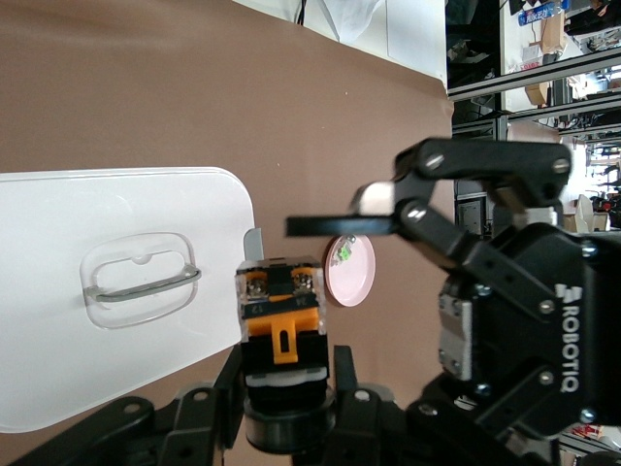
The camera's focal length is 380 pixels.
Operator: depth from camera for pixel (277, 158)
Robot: 29.1 inches
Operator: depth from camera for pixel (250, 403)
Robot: 5.2 inches
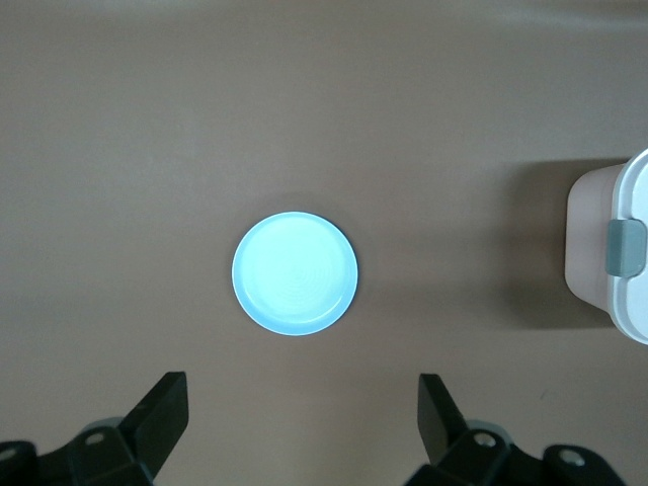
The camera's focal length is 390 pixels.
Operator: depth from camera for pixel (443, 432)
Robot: 4.6 inches
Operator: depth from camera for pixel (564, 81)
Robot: 22.1 inches
